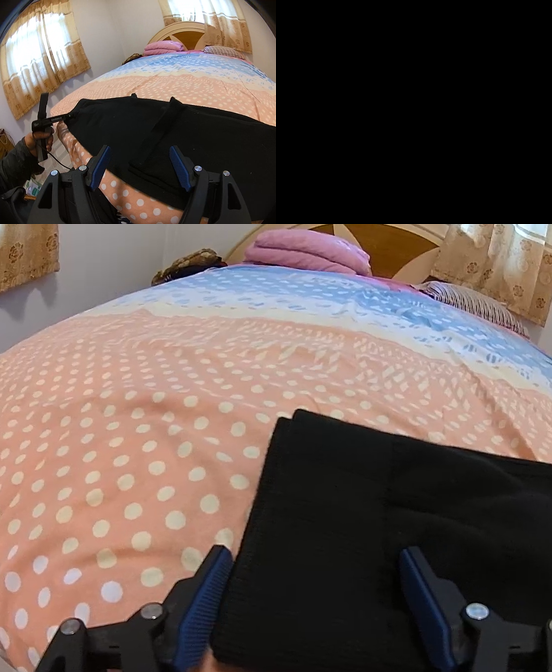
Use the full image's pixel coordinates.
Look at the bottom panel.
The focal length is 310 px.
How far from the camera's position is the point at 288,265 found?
120.3 cm

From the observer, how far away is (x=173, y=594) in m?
0.080

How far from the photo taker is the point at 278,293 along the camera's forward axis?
0.578m

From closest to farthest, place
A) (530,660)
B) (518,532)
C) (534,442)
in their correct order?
(530,660)
(518,532)
(534,442)

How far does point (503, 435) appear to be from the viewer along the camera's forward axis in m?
0.210

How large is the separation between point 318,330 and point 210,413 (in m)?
0.238

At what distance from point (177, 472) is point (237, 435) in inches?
1.66

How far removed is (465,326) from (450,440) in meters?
0.726

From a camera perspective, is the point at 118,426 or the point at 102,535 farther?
the point at 118,426

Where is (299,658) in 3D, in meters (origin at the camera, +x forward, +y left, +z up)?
(0.074, -0.005, -0.062)

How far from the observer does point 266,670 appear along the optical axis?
75 mm

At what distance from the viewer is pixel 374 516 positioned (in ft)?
0.375

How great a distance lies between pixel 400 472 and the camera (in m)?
0.130

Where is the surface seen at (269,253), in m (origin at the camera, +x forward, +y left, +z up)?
(1.207, 0.062, 0.913)

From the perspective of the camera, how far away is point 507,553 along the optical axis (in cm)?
9.4

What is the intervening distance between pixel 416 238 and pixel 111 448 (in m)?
1.846

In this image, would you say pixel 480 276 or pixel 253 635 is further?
pixel 480 276
